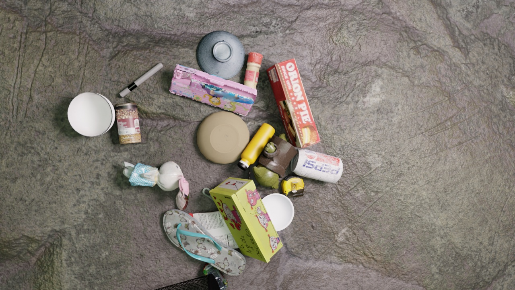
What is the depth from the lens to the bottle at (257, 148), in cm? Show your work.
Edges: (270, 125), (240, 168)
Real span across the view ~ 14.8 cm
Span in pixels = sqrt((270 - 240)**2 + (168 - 125)**2) = 52 px
Focal length ~ 370 px
Depth = focal length * real span / span in pixels = 370 * 14.8 / 52 = 105.3 cm
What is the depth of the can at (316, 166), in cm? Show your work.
Edges: (291, 159), (342, 173)
Real span across the view ~ 15.2 cm
Span in pixels = sqrt((342 - 291)**2 + (173 - 159)**2) = 53 px
Depth = focal length * real span / span in pixels = 370 * 15.2 / 53 = 106.1 cm
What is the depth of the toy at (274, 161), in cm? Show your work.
Edges: (284, 134), (258, 183)
Real span across the view ~ 15.5 cm
Span in pixels = sqrt((284 - 258)**2 + (183 - 134)**2) = 55 px
Depth = focal length * real span / span in pixels = 370 * 15.5 / 55 = 104.3 cm
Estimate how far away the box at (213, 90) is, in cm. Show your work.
Edges: (172, 77), (253, 103)
Real span across the view ~ 23.2 cm
Span in pixels = sqrt((253 - 172)**2 + (103 - 77)**2) = 85 px
Depth = focal length * real span / span in pixels = 370 * 23.2 / 85 = 101.0 cm
